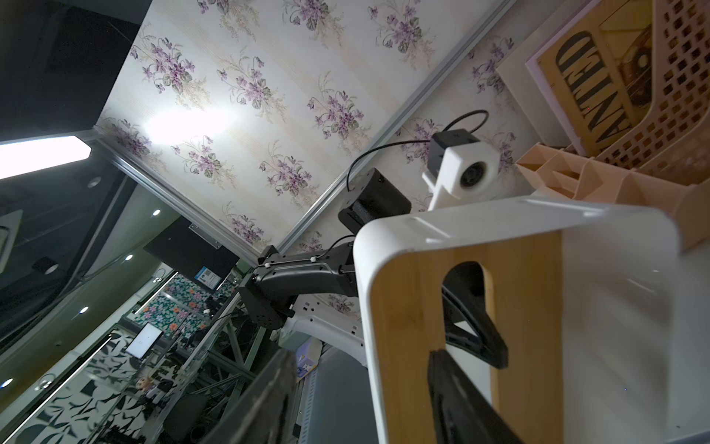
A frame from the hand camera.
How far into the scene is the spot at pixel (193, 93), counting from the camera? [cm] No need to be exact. Measured from the camera, the spot at pixel (193, 93) is 60 centimeters away.
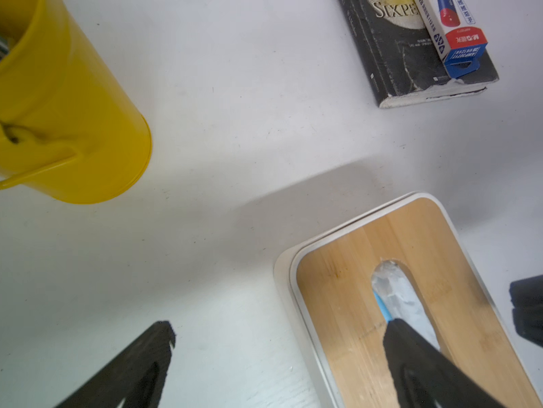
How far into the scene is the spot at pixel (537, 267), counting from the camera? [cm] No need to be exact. Measured from the camera, the spot at pixel (537, 267) is 22 centimeters away.
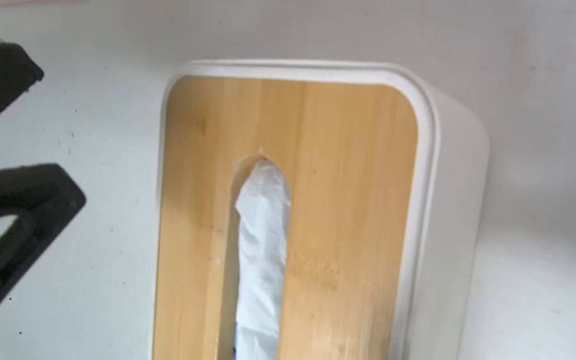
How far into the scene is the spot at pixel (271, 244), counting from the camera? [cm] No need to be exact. Measured from the camera, the spot at pixel (271, 244) is 13 centimeters away.
